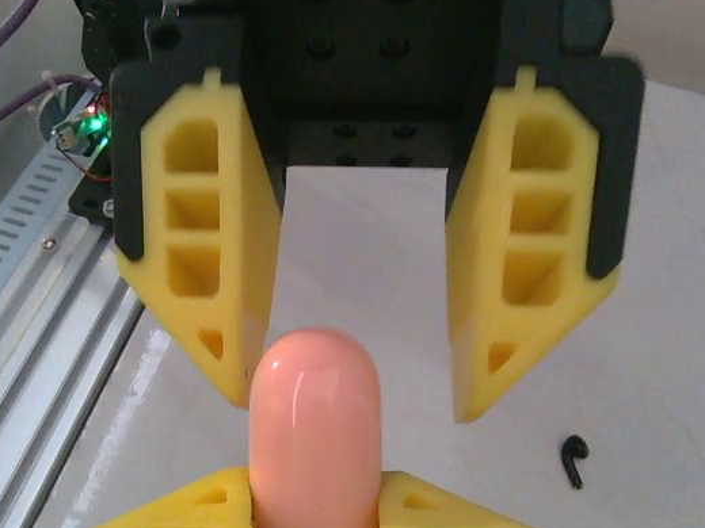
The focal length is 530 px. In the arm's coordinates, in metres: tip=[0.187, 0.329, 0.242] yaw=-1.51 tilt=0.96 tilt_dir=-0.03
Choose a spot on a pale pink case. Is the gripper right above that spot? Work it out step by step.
Pale pink case: pixel (312, 431)
Spot straight below the gripper: (319, 499)
Offset right in the picture ≈ -0.004 m
Offset up in the picture ≈ 0.005 m
Picture right, in the arm's axes = (cos(yaw), sin(yaw)) = (cos(-1.51), sin(-1.51)) = (0.061, -0.998)
Picture up, in the arm's axes = (-sin(yaw), cos(yaw)) = (0.998, 0.061)
Move = offset right × picture right + offset up × picture up = -0.004 × (0.061, -0.998) + 0.005 × (0.998, 0.061) = (0.005, 0.004) m
Target = tip + move = (0.187, 0.329) + (0.005, 0.004) = (0.192, 0.333) m
Distance to move = √(0.005² + 0.004²) = 0.006 m
Lined up (within 0.02 m)? 0.006 < 0.02, so yes
